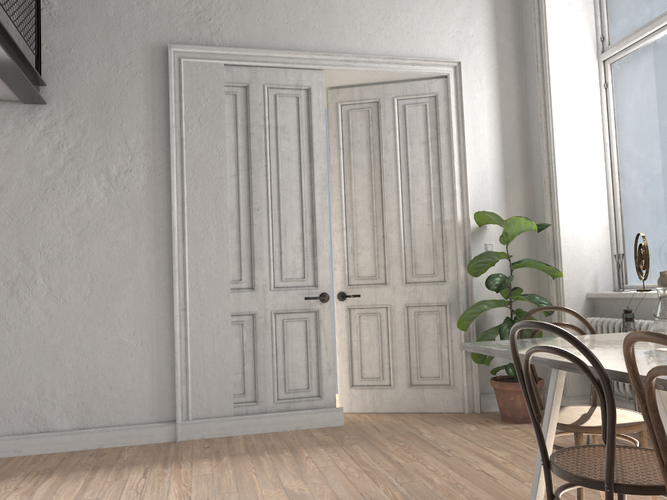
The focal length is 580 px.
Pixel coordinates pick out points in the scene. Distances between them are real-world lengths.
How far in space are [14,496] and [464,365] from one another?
10.6 ft

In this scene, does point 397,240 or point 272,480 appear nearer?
point 272,480

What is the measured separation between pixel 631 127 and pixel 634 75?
396mm

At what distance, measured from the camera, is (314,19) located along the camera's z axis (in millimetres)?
4647

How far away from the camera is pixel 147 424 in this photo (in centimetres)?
413

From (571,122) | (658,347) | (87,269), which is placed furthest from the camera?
(571,122)

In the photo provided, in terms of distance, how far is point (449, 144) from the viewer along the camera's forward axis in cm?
486

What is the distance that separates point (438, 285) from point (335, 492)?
2.25 m

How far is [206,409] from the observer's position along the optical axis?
4245 mm

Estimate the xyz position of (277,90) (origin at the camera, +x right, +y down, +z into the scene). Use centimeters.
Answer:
(-44, -131, 458)

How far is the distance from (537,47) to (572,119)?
0.67 metres

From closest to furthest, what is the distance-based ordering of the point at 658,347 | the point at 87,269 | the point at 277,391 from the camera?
the point at 658,347 < the point at 87,269 < the point at 277,391

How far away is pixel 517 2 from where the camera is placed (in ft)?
16.7

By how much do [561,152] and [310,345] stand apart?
2538 mm

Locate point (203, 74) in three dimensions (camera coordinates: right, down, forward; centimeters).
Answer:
(-99, -138, 441)

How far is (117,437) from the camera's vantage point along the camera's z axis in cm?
407

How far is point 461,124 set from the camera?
4.84 meters

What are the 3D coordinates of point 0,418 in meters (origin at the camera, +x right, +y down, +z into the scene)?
(-2.27, 1.11, 3.93)

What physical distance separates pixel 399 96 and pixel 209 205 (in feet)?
6.20

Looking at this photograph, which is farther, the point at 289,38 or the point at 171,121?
the point at 289,38

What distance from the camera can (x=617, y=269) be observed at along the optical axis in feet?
14.7

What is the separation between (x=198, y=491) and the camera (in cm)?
306

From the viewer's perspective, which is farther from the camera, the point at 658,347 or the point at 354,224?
the point at 354,224
